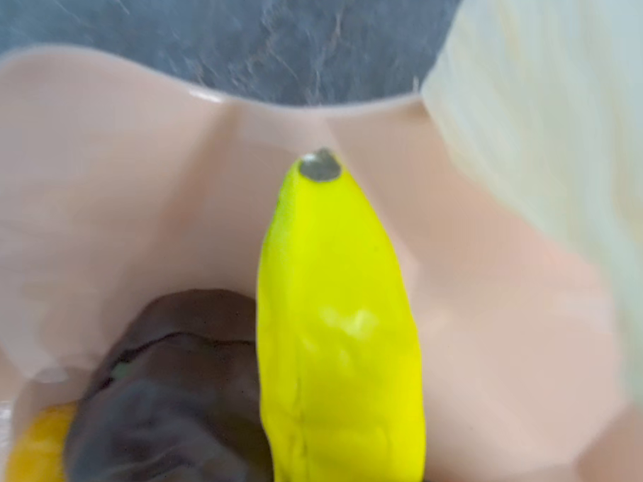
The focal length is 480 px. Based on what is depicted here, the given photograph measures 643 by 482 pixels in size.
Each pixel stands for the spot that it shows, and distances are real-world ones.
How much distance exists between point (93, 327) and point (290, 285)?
0.099 metres

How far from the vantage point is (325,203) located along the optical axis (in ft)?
0.245

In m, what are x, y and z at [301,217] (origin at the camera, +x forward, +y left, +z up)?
(0.074, 0.003, 0.003)

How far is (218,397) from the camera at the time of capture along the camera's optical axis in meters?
0.110

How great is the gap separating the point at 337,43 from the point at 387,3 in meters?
0.019

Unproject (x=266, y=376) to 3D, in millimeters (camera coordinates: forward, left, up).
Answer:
(83, 9, -22)

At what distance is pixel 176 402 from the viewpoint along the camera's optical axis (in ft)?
0.368

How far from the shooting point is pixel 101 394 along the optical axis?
122 millimetres

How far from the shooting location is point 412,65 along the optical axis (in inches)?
5.82

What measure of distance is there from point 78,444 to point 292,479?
64 mm

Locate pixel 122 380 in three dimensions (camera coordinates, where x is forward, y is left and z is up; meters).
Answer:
(0.119, 0.048, -0.032)

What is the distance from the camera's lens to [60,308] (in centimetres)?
14.3

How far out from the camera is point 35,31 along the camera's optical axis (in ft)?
0.546

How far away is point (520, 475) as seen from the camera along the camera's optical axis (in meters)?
0.127

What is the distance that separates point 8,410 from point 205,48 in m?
0.122

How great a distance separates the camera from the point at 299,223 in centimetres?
7.4
